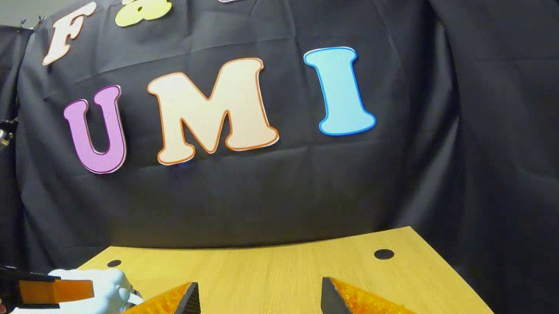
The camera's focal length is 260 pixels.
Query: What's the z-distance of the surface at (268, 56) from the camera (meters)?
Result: about 0.738 m
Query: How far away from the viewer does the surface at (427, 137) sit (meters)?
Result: about 0.720 m
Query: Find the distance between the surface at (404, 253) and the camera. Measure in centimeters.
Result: about 58.7 cm
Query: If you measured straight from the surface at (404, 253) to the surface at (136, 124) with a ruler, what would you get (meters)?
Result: about 0.938 m
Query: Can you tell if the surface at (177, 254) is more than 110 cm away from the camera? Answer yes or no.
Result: no
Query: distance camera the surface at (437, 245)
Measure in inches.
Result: about 29.8 in
